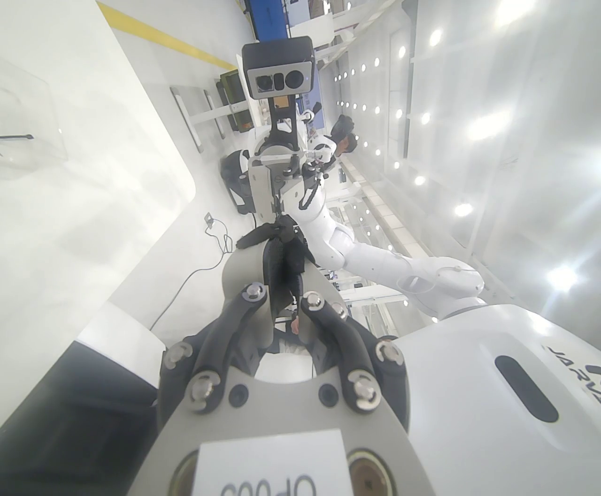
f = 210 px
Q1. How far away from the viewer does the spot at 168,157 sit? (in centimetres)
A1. About 49.1 cm

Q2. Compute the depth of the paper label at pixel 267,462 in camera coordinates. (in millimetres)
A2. About 46 mm

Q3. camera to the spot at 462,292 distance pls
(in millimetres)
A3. About 445 mm

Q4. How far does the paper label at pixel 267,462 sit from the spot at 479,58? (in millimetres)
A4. About 5543 mm

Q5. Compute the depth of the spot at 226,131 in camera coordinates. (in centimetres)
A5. About 261.8 cm

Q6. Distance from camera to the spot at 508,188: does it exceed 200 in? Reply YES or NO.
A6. NO

